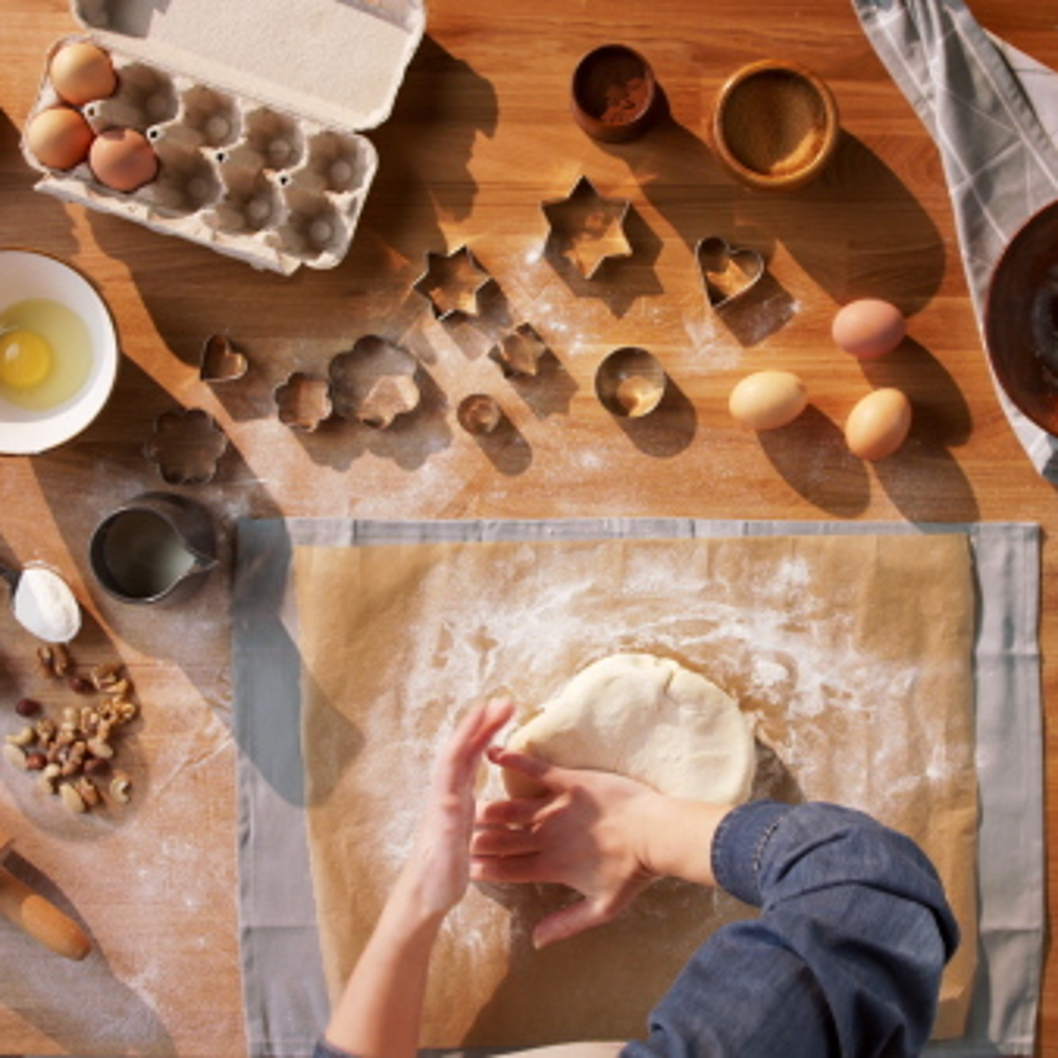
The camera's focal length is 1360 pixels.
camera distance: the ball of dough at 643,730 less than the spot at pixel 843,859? no
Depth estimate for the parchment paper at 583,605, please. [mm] 1044 millimeters
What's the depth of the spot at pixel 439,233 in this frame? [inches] 41.1 inches
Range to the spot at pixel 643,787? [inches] 40.3 inches
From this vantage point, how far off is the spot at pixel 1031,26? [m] 1.039 meters
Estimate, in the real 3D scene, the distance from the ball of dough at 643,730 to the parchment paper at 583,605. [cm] 10.6 centimeters
